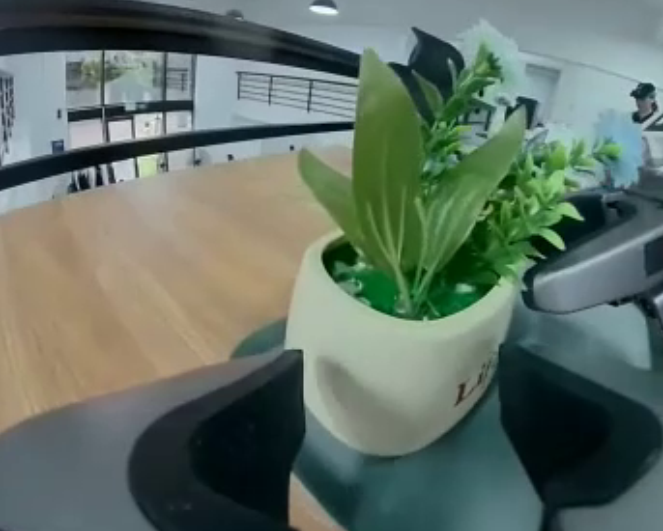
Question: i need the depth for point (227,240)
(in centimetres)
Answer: 29.5 cm from the camera.

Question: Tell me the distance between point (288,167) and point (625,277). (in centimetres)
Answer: Somewhere around 51.0 cm.

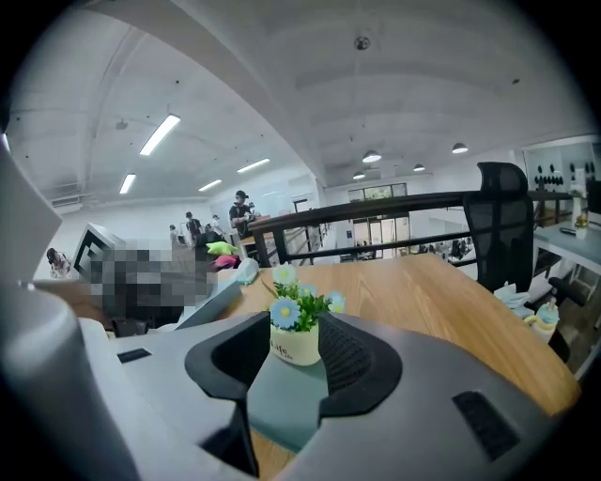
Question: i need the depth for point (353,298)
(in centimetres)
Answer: 38.5 cm from the camera.

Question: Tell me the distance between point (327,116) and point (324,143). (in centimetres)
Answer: Somewhere around 127.4 cm.

